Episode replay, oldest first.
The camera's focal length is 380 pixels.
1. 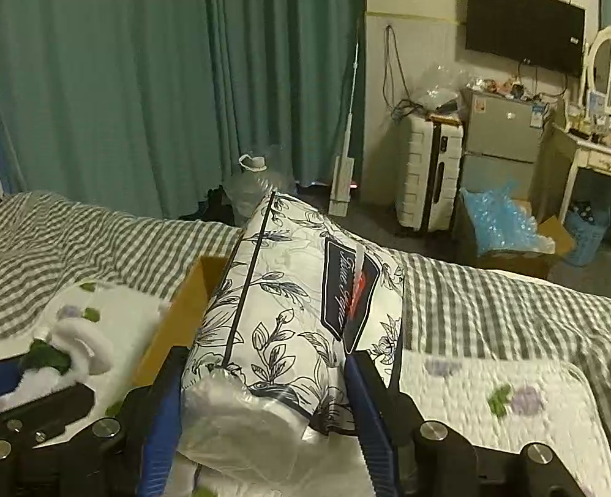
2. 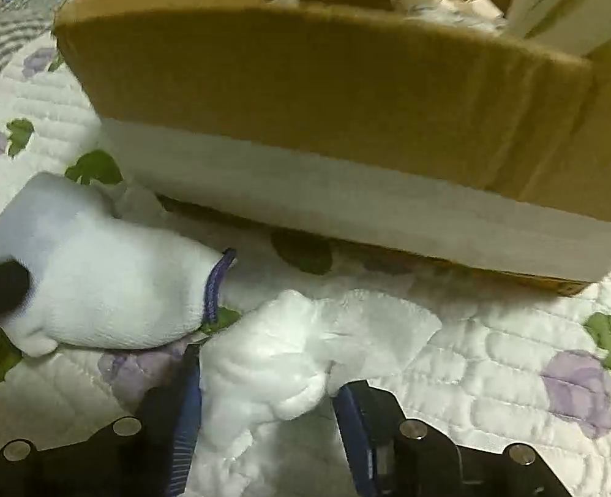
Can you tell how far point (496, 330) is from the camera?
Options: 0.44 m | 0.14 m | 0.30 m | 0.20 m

0.14 m

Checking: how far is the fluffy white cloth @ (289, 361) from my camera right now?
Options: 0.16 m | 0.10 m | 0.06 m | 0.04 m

0.10 m

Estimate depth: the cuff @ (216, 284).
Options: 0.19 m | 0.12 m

0.12 m

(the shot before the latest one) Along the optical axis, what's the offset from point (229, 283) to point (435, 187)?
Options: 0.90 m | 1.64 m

1.64 m

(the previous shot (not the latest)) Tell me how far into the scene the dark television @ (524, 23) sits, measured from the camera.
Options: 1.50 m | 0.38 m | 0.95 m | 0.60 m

1.50 m

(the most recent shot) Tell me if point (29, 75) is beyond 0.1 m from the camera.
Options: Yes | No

Yes

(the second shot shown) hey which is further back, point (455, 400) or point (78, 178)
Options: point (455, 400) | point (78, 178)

point (78, 178)

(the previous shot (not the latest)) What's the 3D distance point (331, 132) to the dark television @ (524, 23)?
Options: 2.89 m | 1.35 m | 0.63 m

1.35 m

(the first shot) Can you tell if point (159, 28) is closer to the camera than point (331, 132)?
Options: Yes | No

Yes

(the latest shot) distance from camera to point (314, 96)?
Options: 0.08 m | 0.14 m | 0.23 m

0.08 m

